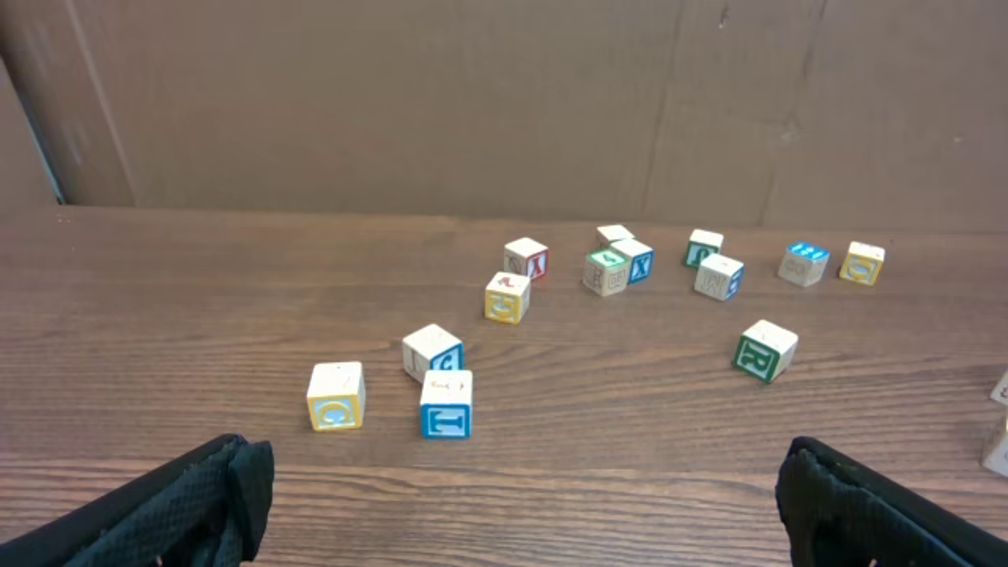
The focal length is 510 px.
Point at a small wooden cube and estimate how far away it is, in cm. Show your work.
Position in the image: (446, 399)
Edges: (446, 372), (446, 438)
Size in the image = 438 − 372 = 66 px
Actual size ≈ 4.0 cm
Distance = focal length × actual size ÷ size in the image = 510 × 4.0 ÷ 66 = 30.9 cm
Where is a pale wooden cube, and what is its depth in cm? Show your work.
Position in the image: (432, 347)
Edges: (403, 360), (460, 342)
Size in the image = √((460 − 403)² + (360 − 342)²) = 60 px
Actual size ≈ 4.3 cm
Distance = focal length × actual size ÷ size in the image = 510 × 4.3 ÷ 60 = 36.5 cm
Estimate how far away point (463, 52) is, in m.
0.54
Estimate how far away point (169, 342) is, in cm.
39.1
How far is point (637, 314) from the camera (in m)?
0.45
